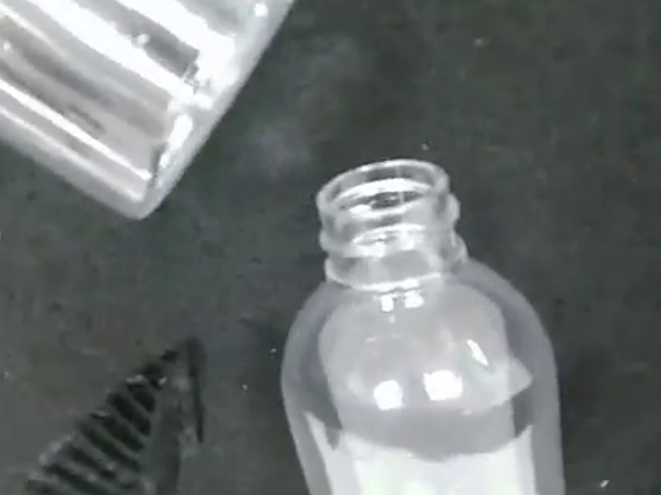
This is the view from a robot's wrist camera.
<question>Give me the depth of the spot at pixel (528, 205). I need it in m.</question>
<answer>about 0.127 m</answer>
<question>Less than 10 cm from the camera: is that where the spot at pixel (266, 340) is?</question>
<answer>no</answer>
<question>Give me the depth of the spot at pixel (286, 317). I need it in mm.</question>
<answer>about 137 mm</answer>
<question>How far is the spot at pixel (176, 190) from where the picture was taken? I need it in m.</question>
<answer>about 0.126 m</answer>
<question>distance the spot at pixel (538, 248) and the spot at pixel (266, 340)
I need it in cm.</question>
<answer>about 5.2 cm</answer>
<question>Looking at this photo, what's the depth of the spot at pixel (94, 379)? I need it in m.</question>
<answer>about 0.144 m</answer>
